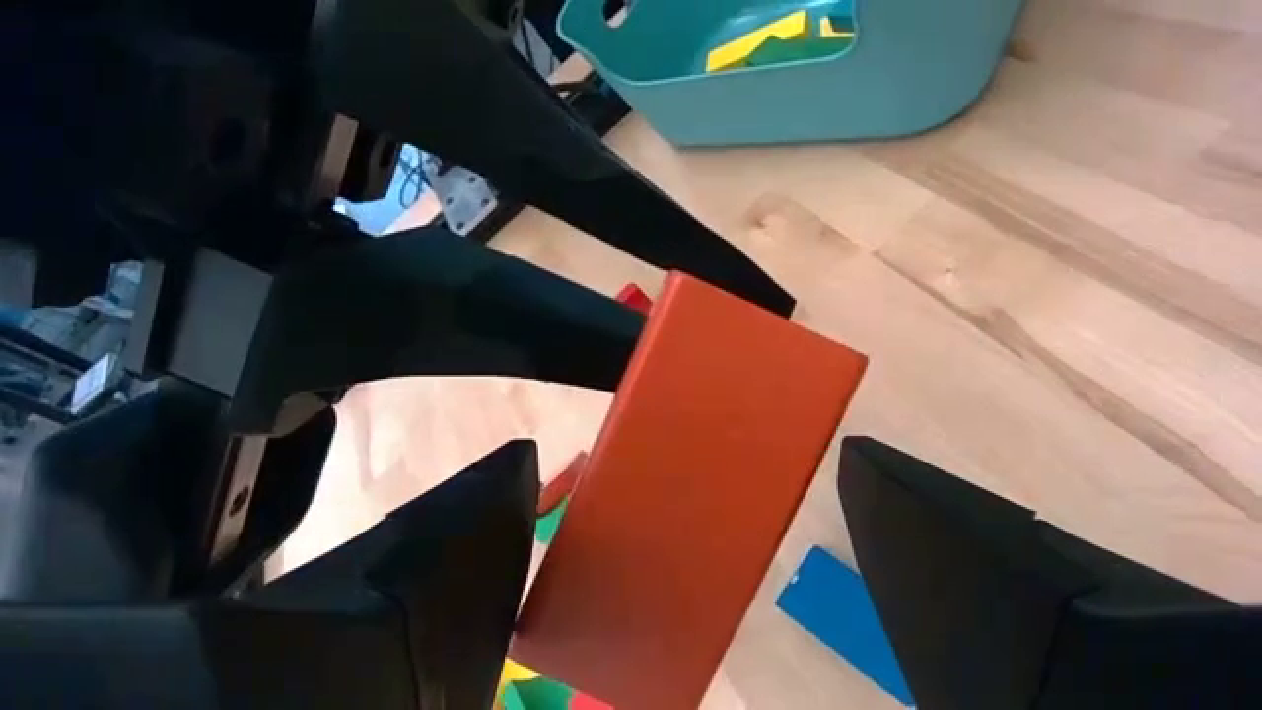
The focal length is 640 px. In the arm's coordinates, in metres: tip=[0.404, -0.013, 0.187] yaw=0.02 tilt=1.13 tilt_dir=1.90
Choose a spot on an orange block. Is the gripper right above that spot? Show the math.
Orange block: pixel (738, 385)
Going straight down, the gripper lands at: (948, 689)
Error right in the image ~ 0.020 m, ignoring height (the point only appears left of the landing spot because of the viewpoint)
Error up in the image ~ -0.004 m
Image right, in the arm's axes = (cos(yaw), sin(yaw)) = (cos(0.02), sin(0.02)) = (1.000, 0.020)
Image up, in the arm's axes = (-sin(yaw), cos(yaw)) = (-0.020, 1.000)
Move = error right * image right + error up * image up = 0.020 * (1.000, 0.020) + (-0.004) * (-0.020, 1.000) = (0.020, -0.004) m
Target = tip + move = (0.404, -0.013) + (0.020, -0.004) = (0.424, -0.017) m
Distance to move = sqrt(0.020**2 + (-0.004)**2) = 0.02040 m
Lined up (within 0.02 m)? 0.02040 >= 0.02, so no
